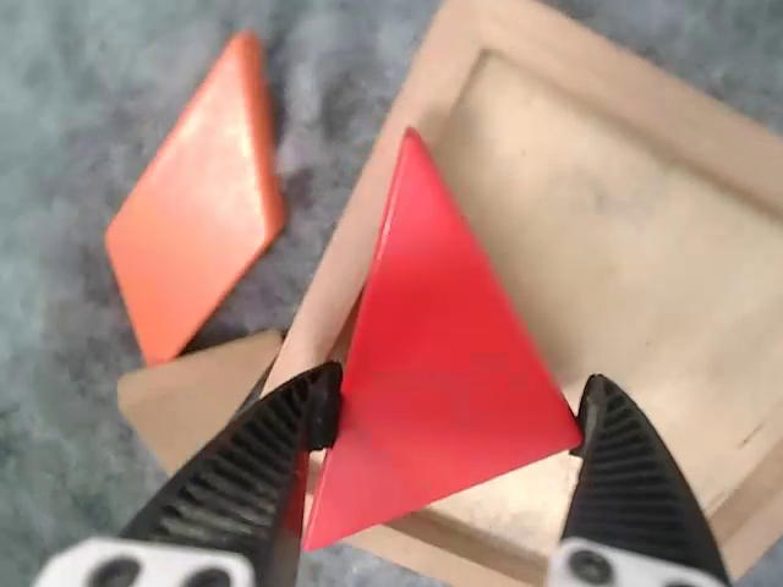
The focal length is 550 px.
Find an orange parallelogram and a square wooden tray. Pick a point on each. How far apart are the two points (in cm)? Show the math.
Orange parallelogram: pixel (196, 232), depth ≈ 11.2 cm
Square wooden tray: pixel (685, 110), depth ≈ 10.4 cm
Offset across the image ≈ 9.7 cm
Depth offset = 11.2 - 10.4 = 0.8 cm
Straight-line distance = √(offset across the image² + depth offset²) = √(9.7² + 0.8²) = 9.7 cm
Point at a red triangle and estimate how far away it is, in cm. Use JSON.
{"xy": [428, 330], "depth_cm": 10.3}
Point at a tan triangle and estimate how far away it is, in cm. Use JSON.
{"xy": [196, 398], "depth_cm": 13.1}
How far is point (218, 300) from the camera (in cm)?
11.8
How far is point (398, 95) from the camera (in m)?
0.108
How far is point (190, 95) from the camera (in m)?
0.111
